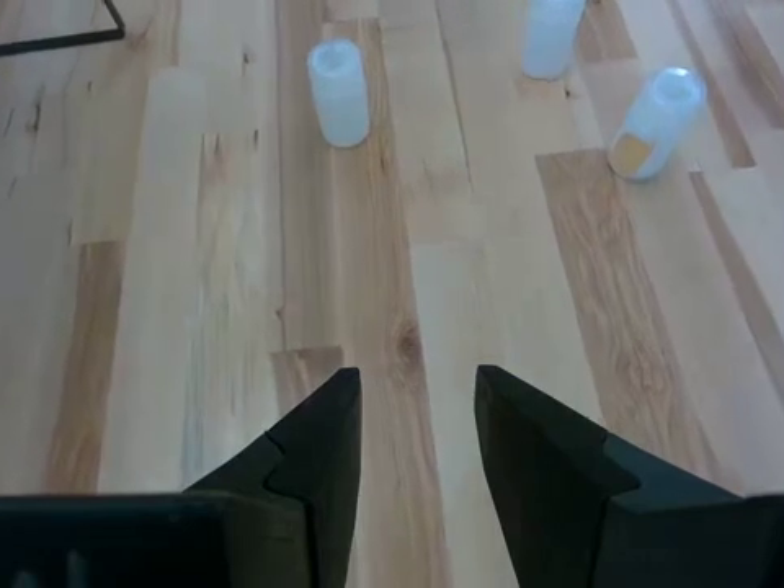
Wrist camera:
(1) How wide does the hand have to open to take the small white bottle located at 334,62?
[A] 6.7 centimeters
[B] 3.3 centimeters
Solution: [B] 3.3 centimeters
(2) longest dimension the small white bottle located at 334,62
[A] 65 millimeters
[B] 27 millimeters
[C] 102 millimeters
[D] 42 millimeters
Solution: [A] 65 millimeters
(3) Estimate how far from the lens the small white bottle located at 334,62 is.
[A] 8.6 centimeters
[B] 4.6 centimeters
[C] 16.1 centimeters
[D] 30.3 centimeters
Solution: [D] 30.3 centimeters
